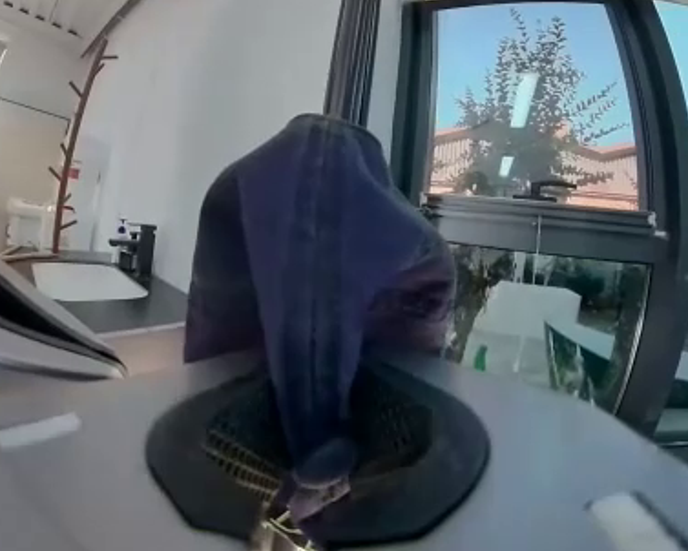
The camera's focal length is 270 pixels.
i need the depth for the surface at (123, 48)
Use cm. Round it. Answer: Roughly 117 centimeters from the viewpoint.
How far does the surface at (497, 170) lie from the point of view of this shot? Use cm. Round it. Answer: Its depth is about 66 centimeters.
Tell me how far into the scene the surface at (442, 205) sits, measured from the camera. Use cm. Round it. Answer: Close to 70 centimeters.
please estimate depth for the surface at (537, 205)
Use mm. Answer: 597 millimeters or so.
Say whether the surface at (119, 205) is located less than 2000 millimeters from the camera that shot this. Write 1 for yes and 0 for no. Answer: 1
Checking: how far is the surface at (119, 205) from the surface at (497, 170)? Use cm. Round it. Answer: About 148 centimeters apart.
